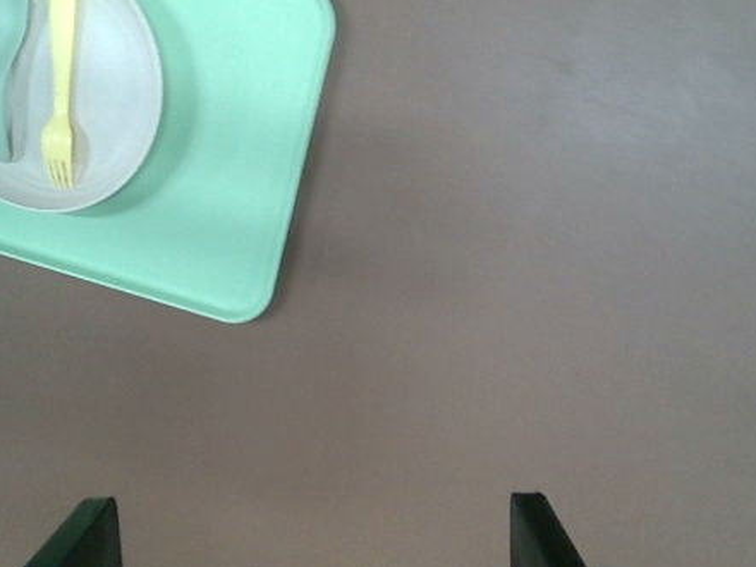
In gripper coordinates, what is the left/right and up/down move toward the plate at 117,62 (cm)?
Go 16.9 cm left and 17.2 cm up.
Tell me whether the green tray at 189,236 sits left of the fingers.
yes
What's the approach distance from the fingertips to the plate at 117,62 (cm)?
36.1 cm forward.
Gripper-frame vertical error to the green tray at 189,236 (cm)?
It's 3.9 cm up.
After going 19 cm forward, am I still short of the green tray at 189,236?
yes
